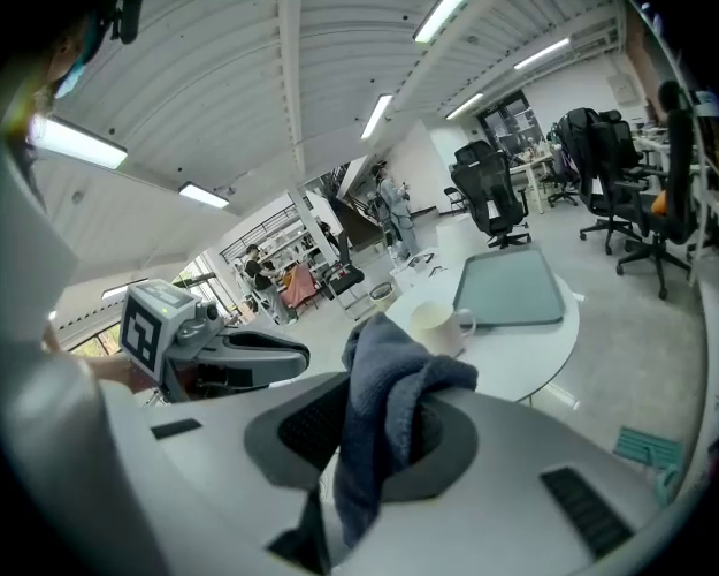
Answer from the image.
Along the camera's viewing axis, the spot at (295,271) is 2865 millimetres out.
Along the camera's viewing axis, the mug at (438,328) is 266 millimetres out.
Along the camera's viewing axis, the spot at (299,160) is 2815 millimetres out.
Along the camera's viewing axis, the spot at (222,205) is 2236 millimetres out.
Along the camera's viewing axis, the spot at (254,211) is 3417 millimetres out.
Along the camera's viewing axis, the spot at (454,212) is 3871 millimetres out.
